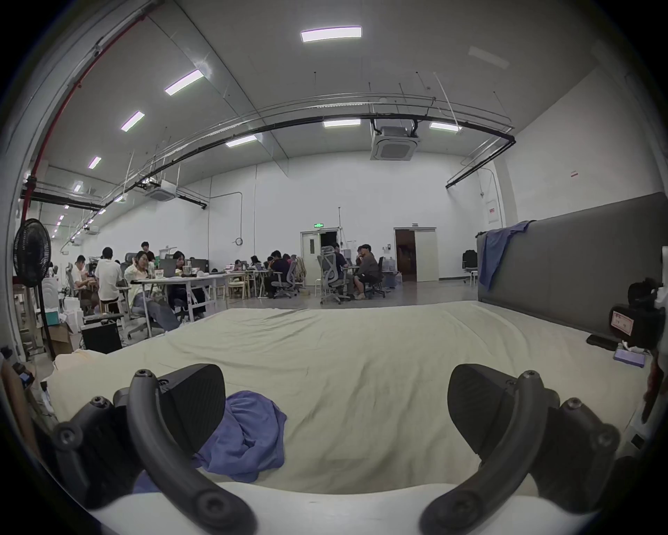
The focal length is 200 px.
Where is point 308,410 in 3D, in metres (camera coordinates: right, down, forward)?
(-0.059, 0.321, 0.370)

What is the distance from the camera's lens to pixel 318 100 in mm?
3759

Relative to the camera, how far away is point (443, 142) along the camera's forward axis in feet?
19.499

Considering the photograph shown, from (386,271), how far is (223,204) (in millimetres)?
7402

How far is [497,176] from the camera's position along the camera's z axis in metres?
5.354

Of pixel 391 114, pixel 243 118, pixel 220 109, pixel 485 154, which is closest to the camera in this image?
pixel 391 114

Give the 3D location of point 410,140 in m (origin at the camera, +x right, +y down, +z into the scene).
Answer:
(1.596, -2.669, 3.419)

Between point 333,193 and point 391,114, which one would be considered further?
point 333,193

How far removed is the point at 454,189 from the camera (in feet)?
22.323

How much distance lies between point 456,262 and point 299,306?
632.4 centimetres

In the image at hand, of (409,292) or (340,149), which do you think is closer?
(409,292)

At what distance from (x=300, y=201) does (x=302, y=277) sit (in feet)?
10.566

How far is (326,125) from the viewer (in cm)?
524.8

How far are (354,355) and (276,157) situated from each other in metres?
7.324

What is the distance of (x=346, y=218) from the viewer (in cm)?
729.1

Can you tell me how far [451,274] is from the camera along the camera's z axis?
6905mm

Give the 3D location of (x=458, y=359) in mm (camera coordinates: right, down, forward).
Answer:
(404, 296, 519)

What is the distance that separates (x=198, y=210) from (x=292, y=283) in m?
6.867

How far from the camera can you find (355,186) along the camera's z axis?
7.232 meters

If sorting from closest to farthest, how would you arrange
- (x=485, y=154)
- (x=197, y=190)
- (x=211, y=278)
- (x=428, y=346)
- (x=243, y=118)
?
(x=428, y=346) → (x=211, y=278) → (x=243, y=118) → (x=485, y=154) → (x=197, y=190)

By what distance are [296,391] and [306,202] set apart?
7608 millimetres

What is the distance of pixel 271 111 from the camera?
4.218 m

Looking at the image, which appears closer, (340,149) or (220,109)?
(220,109)
